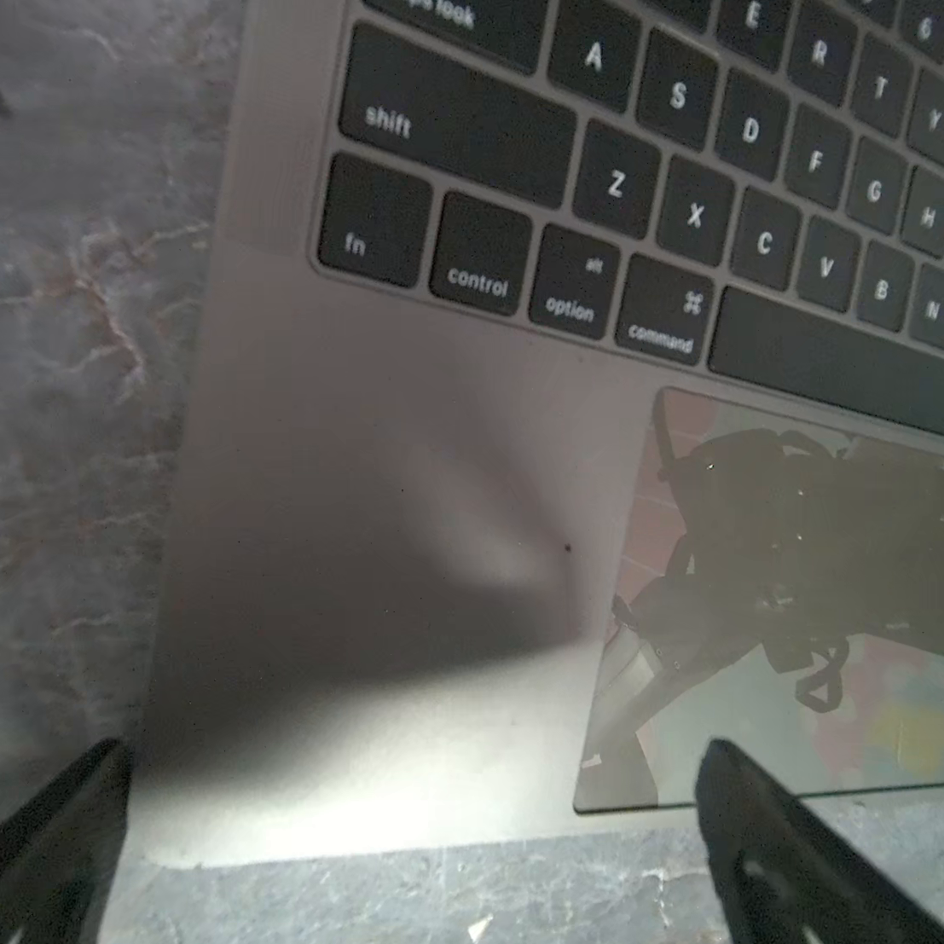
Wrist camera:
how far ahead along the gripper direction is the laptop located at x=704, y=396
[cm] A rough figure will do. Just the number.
5
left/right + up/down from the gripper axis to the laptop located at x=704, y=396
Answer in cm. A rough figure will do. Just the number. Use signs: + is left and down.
(-6, -4)
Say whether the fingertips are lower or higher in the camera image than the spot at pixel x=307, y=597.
lower
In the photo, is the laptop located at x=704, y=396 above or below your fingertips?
above
